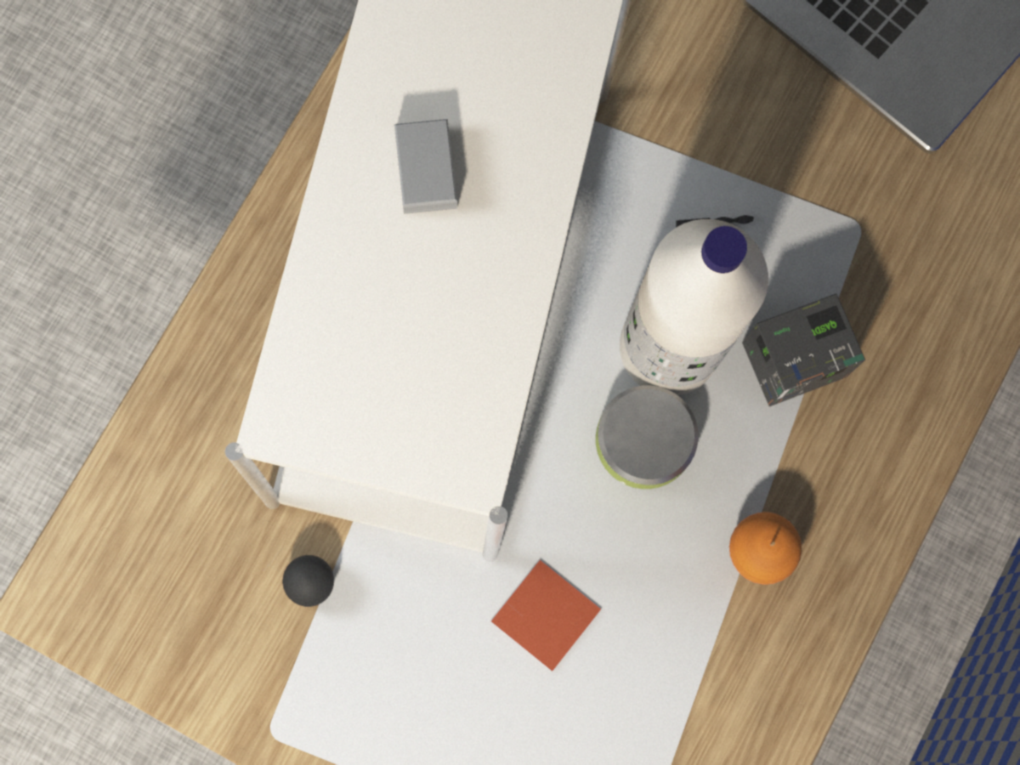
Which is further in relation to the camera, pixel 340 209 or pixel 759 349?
pixel 759 349

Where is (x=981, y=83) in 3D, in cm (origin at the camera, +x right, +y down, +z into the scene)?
(42.3, -26.8, 153.8)

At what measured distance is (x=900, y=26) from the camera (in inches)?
60.89

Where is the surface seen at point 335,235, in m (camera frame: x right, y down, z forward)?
(-0.125, -0.106, 1.228)

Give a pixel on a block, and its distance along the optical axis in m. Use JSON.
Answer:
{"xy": [425, 166], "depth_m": 1.219}

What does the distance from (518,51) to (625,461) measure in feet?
1.20

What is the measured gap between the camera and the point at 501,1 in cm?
126.8

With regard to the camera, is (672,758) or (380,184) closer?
(380,184)

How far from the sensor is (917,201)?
152.6 centimetres

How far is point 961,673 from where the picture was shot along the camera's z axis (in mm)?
2080

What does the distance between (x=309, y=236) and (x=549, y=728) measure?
0.47 m

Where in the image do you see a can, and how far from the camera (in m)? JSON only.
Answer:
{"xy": [646, 437], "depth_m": 1.438}

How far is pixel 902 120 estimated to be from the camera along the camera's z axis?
1.53 metres

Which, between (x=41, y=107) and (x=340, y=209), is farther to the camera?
(x=41, y=107)

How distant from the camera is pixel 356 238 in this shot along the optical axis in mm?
1228

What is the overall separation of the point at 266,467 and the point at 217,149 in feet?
2.85

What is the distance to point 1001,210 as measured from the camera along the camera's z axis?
1527mm

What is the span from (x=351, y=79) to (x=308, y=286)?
0.16m

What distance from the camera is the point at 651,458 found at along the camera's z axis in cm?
143.5
